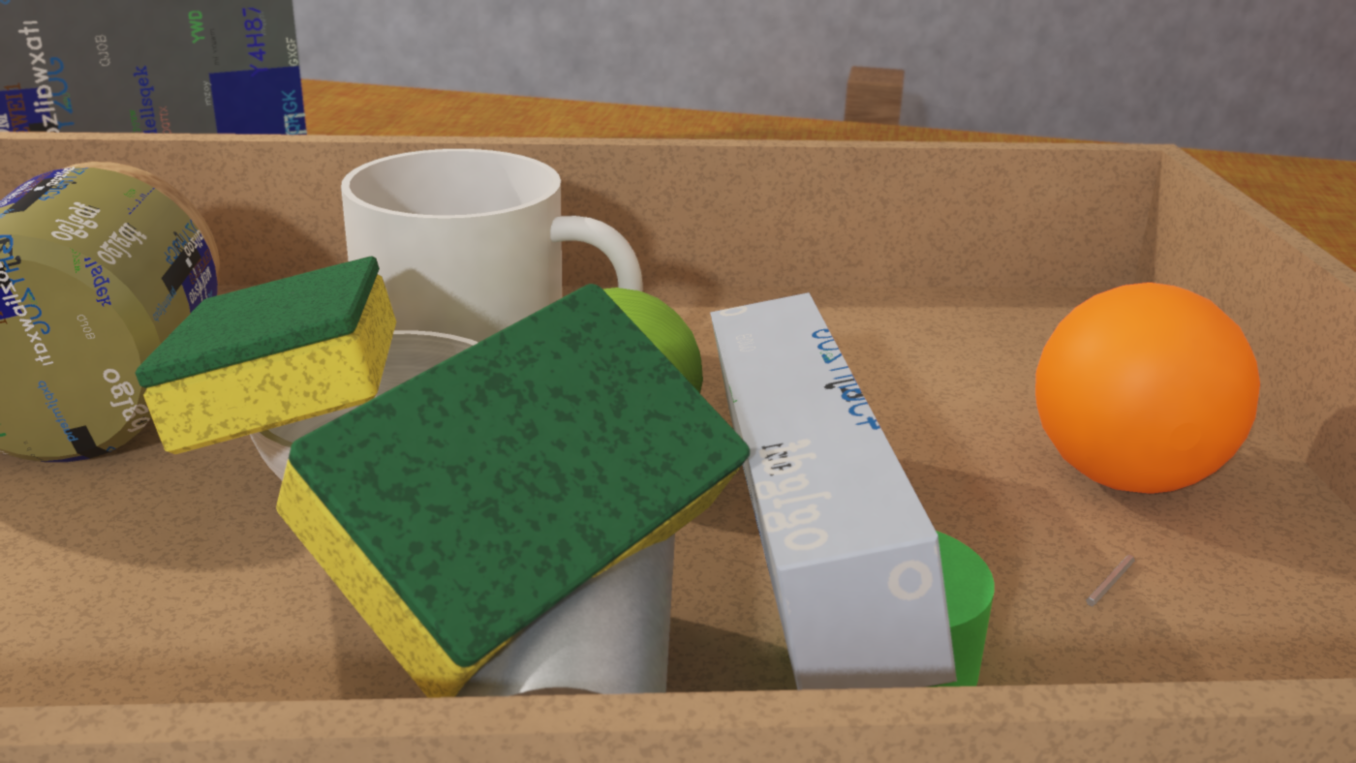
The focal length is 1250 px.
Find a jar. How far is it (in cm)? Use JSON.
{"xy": [91, 303], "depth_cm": 42.7}
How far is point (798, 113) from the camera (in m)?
3.010
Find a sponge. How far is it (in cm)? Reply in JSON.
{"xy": [270, 356], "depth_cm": 36.1}
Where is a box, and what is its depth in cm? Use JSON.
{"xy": [832, 507], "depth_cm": 30.7}
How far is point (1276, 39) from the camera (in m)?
3.347
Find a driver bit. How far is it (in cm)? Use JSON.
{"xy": [1110, 580], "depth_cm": 41.1}
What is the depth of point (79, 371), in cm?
43.8
